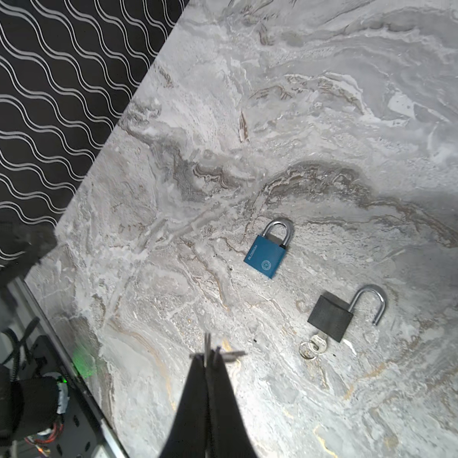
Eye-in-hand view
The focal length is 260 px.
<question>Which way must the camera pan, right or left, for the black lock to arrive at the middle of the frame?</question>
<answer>Right.</answer>
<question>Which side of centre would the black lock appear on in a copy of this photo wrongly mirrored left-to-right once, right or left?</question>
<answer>Left.</answer>
